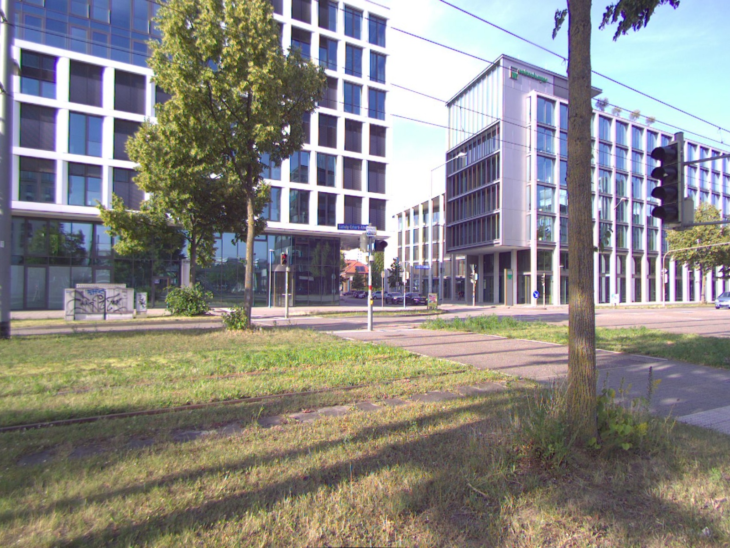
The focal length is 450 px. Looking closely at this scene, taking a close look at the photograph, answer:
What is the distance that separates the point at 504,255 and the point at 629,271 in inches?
824

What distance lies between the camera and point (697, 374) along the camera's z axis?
7213 mm

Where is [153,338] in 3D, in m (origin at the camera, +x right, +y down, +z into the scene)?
(-5.10, 1.48, 10.76)

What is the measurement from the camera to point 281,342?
33.2 ft

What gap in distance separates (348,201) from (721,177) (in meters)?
75.0

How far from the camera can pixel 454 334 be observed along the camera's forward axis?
475 inches

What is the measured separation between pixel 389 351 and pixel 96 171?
1231 inches

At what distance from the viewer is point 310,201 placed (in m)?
39.7

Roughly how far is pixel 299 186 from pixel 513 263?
103ft

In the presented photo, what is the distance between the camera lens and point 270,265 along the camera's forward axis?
39.2 metres

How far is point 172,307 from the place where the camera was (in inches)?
874

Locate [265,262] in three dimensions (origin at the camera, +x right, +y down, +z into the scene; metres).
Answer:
(-8.87, -0.97, 39.90)

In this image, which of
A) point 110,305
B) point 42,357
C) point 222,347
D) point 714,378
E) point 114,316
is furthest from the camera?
point 110,305

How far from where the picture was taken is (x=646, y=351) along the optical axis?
30.3 feet

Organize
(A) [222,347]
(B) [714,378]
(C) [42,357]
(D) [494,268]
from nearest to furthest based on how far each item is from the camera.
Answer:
(B) [714,378] < (C) [42,357] < (A) [222,347] < (D) [494,268]

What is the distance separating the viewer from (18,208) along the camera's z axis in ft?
98.4

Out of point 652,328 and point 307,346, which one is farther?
point 652,328

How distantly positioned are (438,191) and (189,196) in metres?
62.0

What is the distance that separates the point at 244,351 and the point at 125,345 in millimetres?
3860

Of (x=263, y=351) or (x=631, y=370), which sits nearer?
(x=631, y=370)

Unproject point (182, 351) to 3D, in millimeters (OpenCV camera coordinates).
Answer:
(-3544, 1452, 8709)

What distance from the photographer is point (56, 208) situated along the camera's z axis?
30.6 meters

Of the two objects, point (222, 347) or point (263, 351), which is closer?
point (263, 351)
